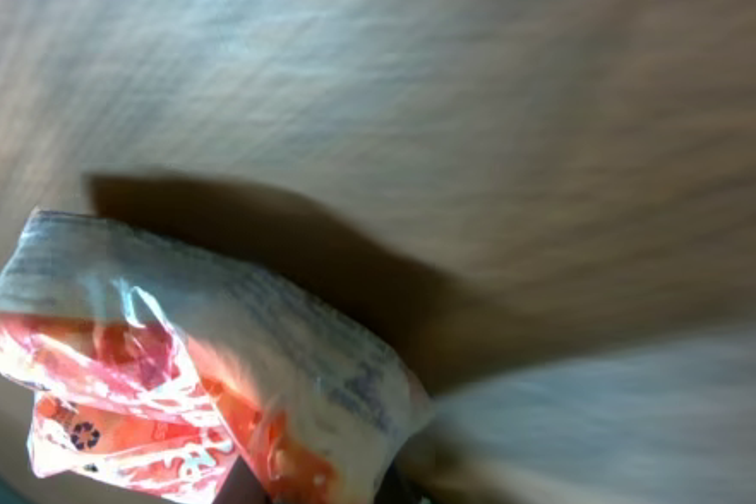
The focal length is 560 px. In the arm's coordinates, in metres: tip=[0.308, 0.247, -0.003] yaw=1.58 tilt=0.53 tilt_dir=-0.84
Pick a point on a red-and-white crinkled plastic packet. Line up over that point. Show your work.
Red-and-white crinkled plastic packet: pixel (186, 362)
Spot straight below the gripper: (350, 388)
Offset right in the image ≈ -0.017 m
Offset up in the image ≈ 0.025 m
Image right, in the arm's axes = (cos(yaw), sin(yaw)) = (cos(1.58), sin(1.58)) = (-0.009, 1.000)
Image up, in the arm's axes = (-sin(yaw), cos(yaw)) = (-1.000, -0.009)
Move = offset right × image right + offset up × image up = -0.017 × (-0.009, 1.000) + 0.025 × (-1.000, -0.009) = (-0.025, -0.017) m
Goal = tip + move = (0.308, 0.247) + (-0.025, -0.017) = (0.283, 0.230) m
Length of the move = √((-0.025)² + (-0.017)²) = 0.030 m
Lined up already (within 0.02 m)? 0.030 ≥ 0.02, so no
